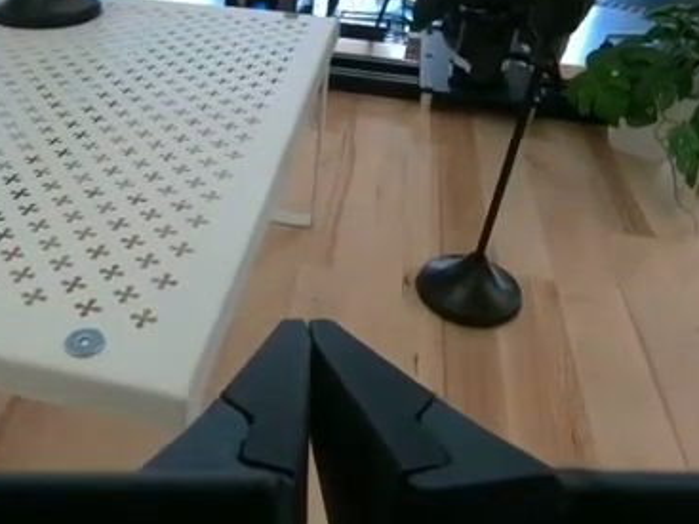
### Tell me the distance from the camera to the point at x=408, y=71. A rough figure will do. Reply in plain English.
Looks like 0.75 m.

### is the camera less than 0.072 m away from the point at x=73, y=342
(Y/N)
N

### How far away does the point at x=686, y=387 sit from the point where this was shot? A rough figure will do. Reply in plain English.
Close to 0.41 m.

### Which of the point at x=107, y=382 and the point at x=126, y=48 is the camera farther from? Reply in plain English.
The farther one is the point at x=126, y=48.

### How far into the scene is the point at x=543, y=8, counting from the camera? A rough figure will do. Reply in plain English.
Maybe 0.33 m.

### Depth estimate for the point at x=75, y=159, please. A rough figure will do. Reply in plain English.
It's roughly 0.23 m from the lens.

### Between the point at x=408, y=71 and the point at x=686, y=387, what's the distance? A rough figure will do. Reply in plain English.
That's roughly 0.48 m.

